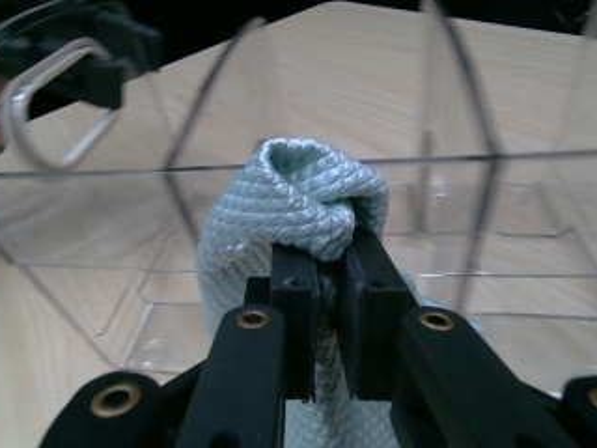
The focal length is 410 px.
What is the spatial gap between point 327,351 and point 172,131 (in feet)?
1.153

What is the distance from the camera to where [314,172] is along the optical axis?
0.305 ft

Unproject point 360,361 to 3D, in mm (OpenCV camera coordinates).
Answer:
(11, 25, 75)

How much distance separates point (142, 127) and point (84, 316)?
23.6cm

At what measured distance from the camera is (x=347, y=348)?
0.263ft

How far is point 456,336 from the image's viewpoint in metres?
0.064

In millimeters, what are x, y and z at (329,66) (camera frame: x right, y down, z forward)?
(35, -180, 464)

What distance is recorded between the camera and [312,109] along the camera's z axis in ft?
1.280

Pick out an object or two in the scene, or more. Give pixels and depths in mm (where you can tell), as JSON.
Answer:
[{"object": "cloth", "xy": [295, 196], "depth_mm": 87}, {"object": "clear wall", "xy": [489, 187]}]

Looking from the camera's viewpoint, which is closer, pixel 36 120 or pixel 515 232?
pixel 515 232

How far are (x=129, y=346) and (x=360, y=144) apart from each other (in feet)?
0.741

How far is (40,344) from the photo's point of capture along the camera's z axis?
0.223 m

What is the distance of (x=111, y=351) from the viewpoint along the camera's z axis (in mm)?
214

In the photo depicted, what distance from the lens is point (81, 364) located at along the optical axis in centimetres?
21.0

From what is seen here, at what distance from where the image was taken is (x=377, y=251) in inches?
3.44

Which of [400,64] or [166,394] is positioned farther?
[400,64]

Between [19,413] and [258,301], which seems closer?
[258,301]

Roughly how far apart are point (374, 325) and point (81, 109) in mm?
508
